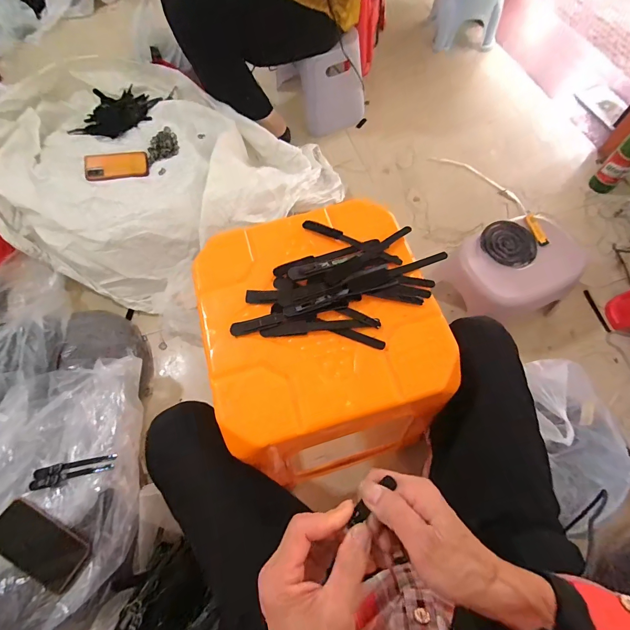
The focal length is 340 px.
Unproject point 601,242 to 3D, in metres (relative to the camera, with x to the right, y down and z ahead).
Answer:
(0.835, -0.212, 0.994)

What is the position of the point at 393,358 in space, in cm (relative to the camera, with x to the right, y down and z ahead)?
(8.9, 4.9, 38.7)

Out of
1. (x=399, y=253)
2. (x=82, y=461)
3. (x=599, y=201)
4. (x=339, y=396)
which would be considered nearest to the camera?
(x=339, y=396)

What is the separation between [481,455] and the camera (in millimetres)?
462

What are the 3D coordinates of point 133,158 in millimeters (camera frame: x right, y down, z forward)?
(-538, -462, 1010)

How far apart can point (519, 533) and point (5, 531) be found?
31.64 inches

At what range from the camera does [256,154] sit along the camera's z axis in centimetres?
108.9

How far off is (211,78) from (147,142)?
279 millimetres

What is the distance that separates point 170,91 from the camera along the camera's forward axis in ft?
3.691

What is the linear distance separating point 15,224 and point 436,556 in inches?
47.59

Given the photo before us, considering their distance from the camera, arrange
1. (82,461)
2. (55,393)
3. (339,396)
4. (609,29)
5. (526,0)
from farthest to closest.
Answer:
1. (526,0)
2. (609,29)
3. (55,393)
4. (82,461)
5. (339,396)

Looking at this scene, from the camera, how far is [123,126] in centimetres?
105.3

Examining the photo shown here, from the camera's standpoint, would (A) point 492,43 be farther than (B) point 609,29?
No

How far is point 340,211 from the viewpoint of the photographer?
468 mm

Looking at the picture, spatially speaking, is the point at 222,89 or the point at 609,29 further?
the point at 609,29

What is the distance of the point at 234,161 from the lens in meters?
0.922

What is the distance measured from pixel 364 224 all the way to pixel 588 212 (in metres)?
0.973

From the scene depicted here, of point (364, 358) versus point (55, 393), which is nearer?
point (364, 358)

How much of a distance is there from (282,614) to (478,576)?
0.436 feet

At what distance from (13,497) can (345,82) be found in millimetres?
1376

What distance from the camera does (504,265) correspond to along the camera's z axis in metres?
0.759

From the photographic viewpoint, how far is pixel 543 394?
66.3cm

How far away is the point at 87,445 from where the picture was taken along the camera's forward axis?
667 millimetres
